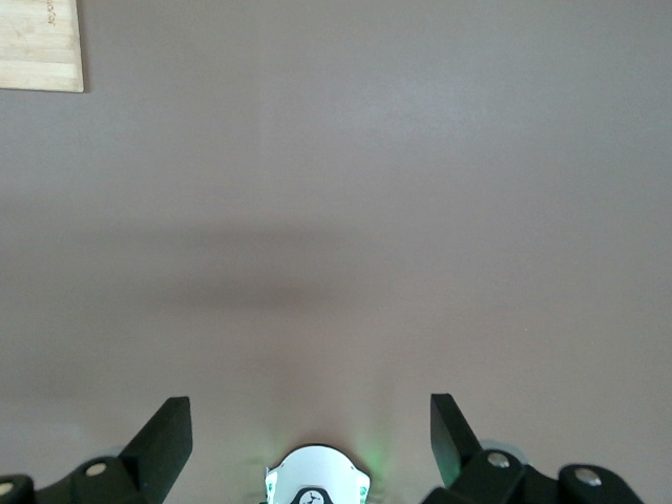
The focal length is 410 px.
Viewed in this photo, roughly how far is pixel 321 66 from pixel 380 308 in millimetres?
377

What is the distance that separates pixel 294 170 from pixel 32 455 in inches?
28.68

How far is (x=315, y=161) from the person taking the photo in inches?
24.01

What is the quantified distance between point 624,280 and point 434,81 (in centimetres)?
43.0

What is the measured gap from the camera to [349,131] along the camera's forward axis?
1.961ft

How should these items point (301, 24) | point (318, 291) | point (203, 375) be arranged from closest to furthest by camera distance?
point (301, 24), point (318, 291), point (203, 375)

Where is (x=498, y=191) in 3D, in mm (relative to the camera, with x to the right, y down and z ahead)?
(240, -93, 610)

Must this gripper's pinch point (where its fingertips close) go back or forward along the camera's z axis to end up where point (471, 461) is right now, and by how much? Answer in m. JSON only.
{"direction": "back", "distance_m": 0.056}

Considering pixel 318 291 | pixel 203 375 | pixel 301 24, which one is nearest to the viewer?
pixel 301 24

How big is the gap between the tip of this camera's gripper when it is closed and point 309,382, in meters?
0.559

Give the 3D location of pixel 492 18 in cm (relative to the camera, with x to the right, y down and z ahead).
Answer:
(21.3, -32.5, 55.5)

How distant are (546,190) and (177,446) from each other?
617mm

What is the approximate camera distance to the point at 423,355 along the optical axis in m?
0.677

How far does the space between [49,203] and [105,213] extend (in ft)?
0.298

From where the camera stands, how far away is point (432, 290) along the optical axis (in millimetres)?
650

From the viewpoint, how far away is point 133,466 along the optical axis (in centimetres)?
11.3

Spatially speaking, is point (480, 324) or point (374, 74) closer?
point (374, 74)

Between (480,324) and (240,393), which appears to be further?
(240,393)

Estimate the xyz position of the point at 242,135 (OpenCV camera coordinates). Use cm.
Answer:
(-14.4, -17.6, 60.5)

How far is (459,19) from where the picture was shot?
557mm

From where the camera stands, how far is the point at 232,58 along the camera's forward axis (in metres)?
0.580

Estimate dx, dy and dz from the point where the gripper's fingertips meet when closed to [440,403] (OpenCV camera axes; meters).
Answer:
(0.046, -0.007, -0.023)

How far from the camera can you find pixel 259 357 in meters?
0.690

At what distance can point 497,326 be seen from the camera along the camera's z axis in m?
0.660

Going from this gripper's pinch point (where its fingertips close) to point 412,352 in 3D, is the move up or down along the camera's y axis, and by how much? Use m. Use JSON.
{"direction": "down", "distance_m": 0.105}

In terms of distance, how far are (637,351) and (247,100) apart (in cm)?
73.7
